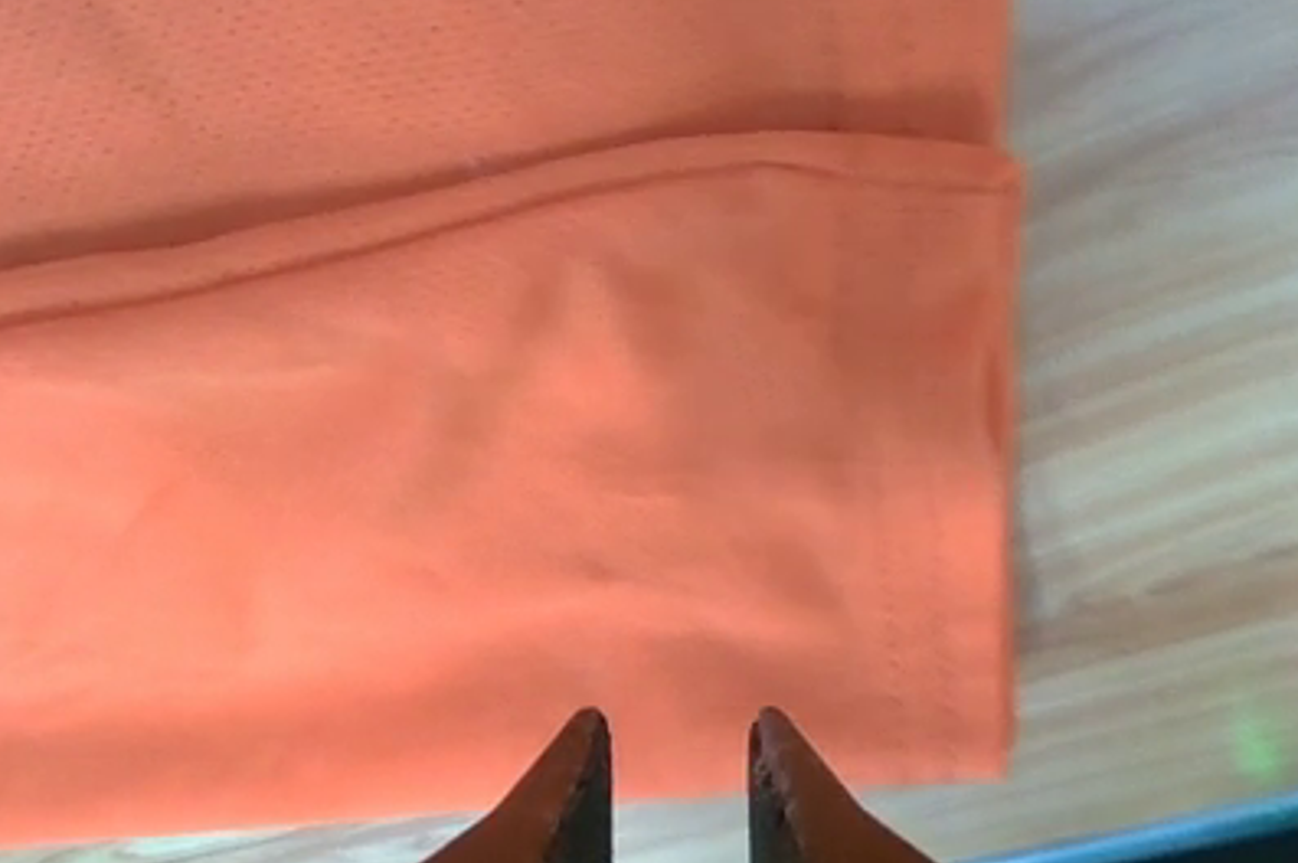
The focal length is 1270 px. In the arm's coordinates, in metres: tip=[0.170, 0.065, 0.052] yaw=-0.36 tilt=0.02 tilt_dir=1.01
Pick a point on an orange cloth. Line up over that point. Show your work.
Orange cloth: at (325, 289)
Where the gripper would land: (683, 515)
Error right in the picture ≈ -0.041 m
Error up in the picture ≈ 0.037 m
Picture right, in the arm's axes = (cos(yaw), sin(yaw)) = (cos(-0.36), sin(-0.36)) = (0.936, -0.352)
Picture up, in the arm's axes = (-sin(yaw), cos(yaw)) = (0.352, 0.936)
Move = error right × picture right + error up × picture up = -0.041 × (0.936, -0.352) + 0.037 × (0.352, 0.936) = (-0.025, 0.049) m
Goal = tip + move = (0.170, 0.065) + (-0.025, 0.049) = (0.145, 0.114) m
Distance to move = √((-0.025)² + 0.049²) = 0.055 m
Already lined up (within 0.02 m)? 0.055 ≥ 0.02, so no
